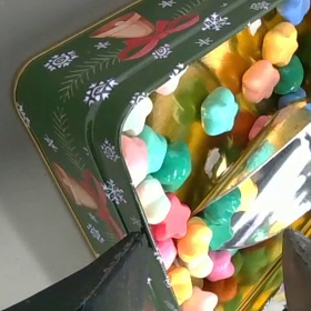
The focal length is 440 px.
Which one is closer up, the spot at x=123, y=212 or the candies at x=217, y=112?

The spot at x=123, y=212

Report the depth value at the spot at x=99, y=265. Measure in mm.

110 mm

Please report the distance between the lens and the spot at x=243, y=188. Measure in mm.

209 mm

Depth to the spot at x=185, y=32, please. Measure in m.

0.145 m

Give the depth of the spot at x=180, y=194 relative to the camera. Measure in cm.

21.9 cm

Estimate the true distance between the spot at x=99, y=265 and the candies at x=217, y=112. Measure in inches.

4.5 in

